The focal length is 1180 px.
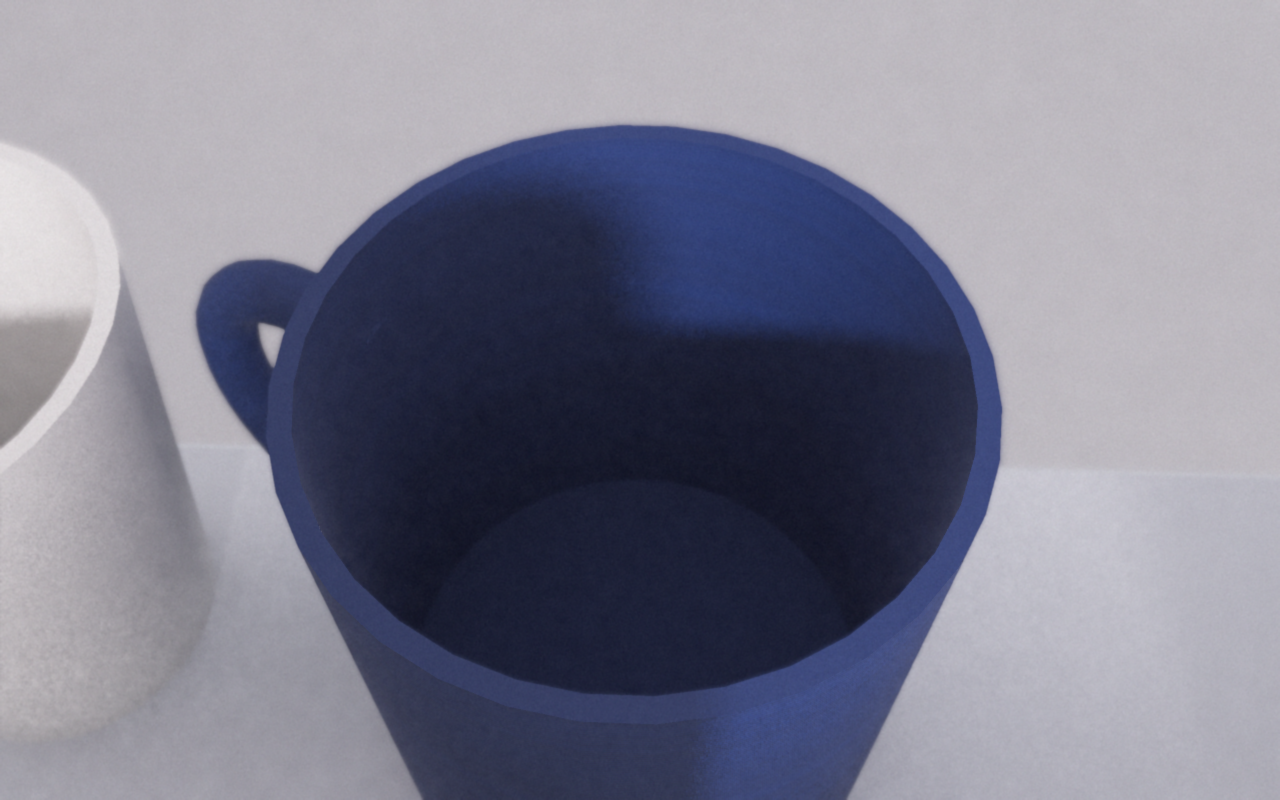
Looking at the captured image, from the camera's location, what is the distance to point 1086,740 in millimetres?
219

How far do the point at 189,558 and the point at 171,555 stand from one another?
0.41 inches

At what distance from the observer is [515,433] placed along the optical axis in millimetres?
221

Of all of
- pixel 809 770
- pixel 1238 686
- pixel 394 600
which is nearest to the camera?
pixel 809 770

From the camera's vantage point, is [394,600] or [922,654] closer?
[394,600]

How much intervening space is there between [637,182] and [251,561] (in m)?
0.121

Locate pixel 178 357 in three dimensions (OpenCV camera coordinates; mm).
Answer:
(-444, -41, 1131)

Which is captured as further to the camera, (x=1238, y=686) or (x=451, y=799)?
(x=1238, y=686)

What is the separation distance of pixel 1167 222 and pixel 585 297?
1.196 meters

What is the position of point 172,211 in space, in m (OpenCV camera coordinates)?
(-0.494, -0.199, 1.243)

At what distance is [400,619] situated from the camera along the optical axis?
0.210m

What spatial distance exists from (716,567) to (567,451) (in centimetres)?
3.8

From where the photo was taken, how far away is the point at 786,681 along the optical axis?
123 millimetres

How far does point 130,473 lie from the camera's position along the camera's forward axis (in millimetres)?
179

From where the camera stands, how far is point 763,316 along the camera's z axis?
0.637 ft

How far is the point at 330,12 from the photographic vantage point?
1438mm

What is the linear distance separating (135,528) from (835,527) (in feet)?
0.396

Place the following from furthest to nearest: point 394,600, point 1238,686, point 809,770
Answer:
point 1238,686 > point 394,600 > point 809,770

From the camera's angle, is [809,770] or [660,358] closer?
[809,770]

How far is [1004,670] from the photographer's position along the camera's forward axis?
227mm

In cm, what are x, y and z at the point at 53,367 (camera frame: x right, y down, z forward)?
(-10.9, -0.6, 21.9)

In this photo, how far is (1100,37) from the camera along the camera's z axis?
55.70 inches

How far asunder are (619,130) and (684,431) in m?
0.076
